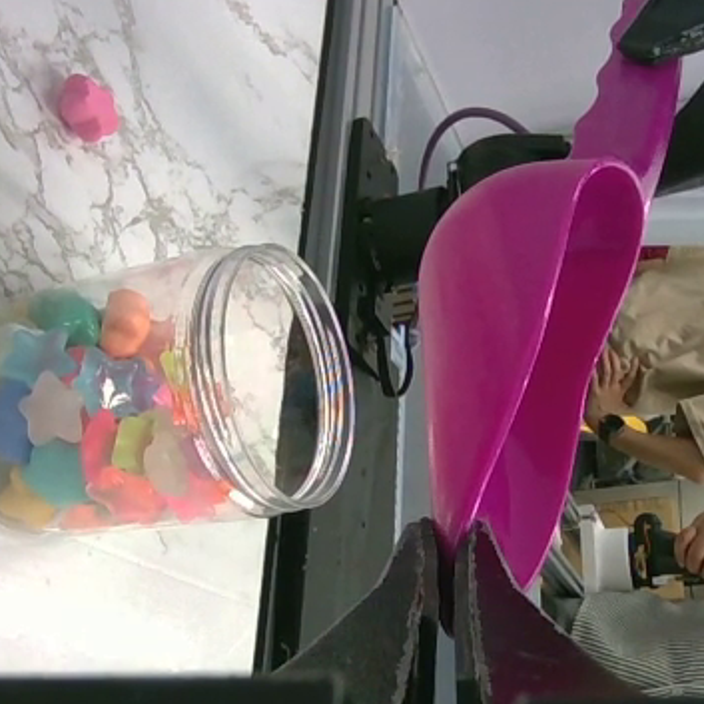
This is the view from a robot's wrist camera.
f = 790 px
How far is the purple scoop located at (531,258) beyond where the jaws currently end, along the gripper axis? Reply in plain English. The forward offset of the purple scoop located at (531,258) from the gripper's fingertips along the gripper's axis is 38 millimetres.
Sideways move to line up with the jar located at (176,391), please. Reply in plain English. Measured sideways from the fingers, the position of the jar located at (176,391) is 76 millimetres to the left.
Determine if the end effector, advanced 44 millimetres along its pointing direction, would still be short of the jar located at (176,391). Yes
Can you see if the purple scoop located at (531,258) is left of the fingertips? No
